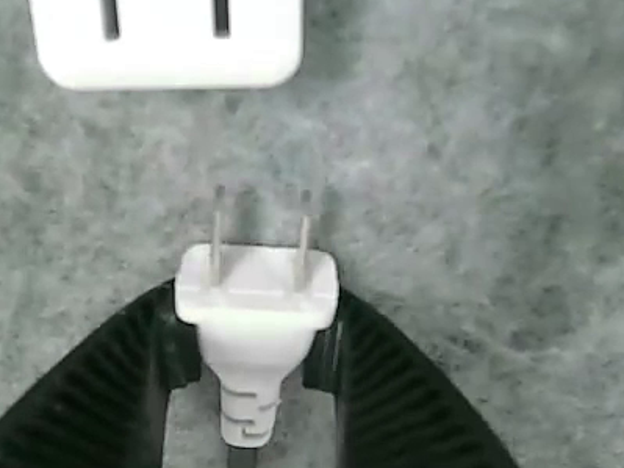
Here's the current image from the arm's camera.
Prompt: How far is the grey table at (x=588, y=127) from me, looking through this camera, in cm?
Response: 10.8 cm

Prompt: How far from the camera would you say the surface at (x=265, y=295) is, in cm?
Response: 10.6 cm

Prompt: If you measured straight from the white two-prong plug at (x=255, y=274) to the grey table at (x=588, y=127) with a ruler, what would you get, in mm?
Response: 55 mm

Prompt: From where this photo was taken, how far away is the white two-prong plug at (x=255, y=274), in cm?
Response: 10.8 cm

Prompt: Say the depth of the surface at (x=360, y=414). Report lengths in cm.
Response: 9.6 cm

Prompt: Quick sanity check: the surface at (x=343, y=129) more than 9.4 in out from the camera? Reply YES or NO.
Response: NO

